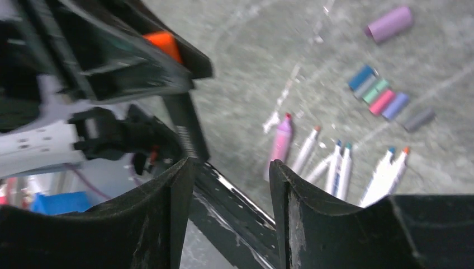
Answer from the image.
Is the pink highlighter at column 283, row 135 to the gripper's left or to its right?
Right.
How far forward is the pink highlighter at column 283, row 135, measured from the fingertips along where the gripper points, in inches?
5.3 inches.
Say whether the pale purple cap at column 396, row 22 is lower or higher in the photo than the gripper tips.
Higher.
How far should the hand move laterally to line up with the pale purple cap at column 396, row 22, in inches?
Right: 6.8 inches.
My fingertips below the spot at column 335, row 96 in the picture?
Yes.
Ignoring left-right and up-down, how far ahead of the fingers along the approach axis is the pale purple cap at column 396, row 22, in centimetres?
17.8 centimetres.
